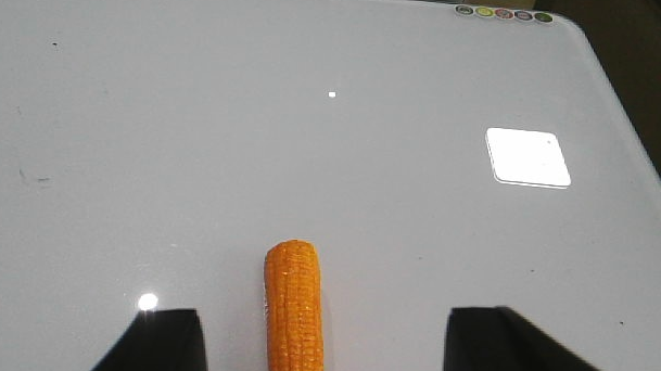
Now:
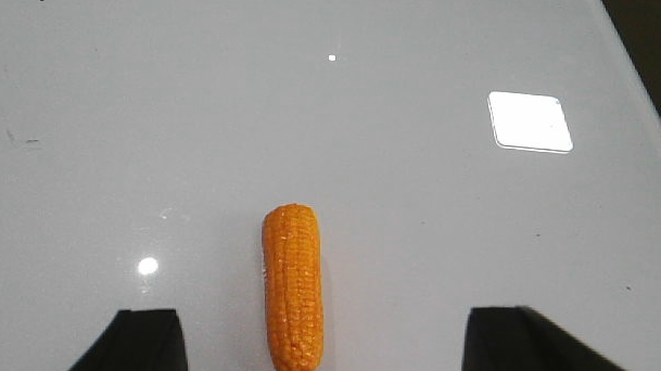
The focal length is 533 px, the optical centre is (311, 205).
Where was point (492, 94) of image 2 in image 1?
[489, 131]
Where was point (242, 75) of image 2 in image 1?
[246, 115]
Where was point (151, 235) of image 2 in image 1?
[156, 271]
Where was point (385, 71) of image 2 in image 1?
[383, 111]
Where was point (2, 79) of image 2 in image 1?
[15, 120]
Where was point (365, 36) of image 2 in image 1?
[363, 78]
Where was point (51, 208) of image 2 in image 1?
[60, 244]
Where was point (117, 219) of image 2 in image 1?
[124, 255]
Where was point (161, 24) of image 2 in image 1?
[168, 67]
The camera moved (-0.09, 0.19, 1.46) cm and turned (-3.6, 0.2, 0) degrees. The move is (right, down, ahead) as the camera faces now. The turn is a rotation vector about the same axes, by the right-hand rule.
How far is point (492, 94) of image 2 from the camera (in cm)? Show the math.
In image 1: (489, 131)
Lens distortion: small
Without the rotation = (489, 131) rotated by (3.6, -0.2, 0) degrees = (489, 97)
Shift in x = 489 - 492 = -3 px, too small to triangulate
Depth by eye: about 56.7 cm
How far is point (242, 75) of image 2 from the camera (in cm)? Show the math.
In image 1: (246, 115)
Lens distortion: small
Without the rotation = (246, 115) rotated by (3.6, -0.2, 0) degrees = (243, 80)
Shift in y = 80 - 75 = 5 px, too small to triangulate
Depth by eye: about 55.4 cm
